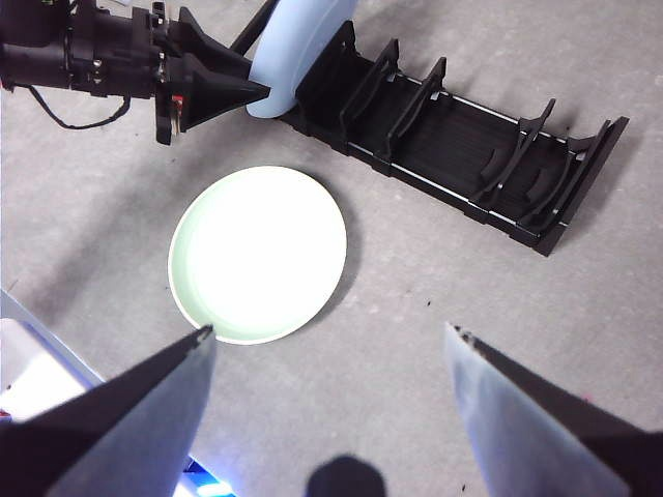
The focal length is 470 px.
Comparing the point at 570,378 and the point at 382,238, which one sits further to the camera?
the point at 382,238

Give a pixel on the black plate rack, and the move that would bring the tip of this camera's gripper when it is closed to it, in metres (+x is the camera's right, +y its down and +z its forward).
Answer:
(467,128), offset (0.140, -0.155, 0.378)

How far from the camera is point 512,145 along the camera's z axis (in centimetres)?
48.1

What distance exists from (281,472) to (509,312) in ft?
0.870

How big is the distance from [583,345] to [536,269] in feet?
0.261

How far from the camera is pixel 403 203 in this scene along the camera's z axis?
50.7 cm

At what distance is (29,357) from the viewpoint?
0.538 metres

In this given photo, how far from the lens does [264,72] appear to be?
444 millimetres

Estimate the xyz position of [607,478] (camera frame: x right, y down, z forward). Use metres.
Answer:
(0.040, 0.035, 0.070)

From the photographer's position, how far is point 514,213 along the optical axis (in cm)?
46.0

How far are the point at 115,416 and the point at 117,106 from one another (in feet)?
2.138

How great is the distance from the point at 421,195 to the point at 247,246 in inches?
7.98

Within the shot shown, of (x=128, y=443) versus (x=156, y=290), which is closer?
(x=128, y=443)

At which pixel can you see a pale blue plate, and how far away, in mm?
[294, 47], 432 mm

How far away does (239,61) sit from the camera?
452 mm

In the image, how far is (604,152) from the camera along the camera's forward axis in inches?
15.80

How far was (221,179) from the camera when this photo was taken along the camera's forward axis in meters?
0.534

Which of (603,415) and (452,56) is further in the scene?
(452,56)

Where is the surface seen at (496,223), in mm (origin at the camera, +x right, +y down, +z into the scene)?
(157, -24, 469)

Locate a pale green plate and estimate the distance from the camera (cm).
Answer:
[259,255], 52.2 cm
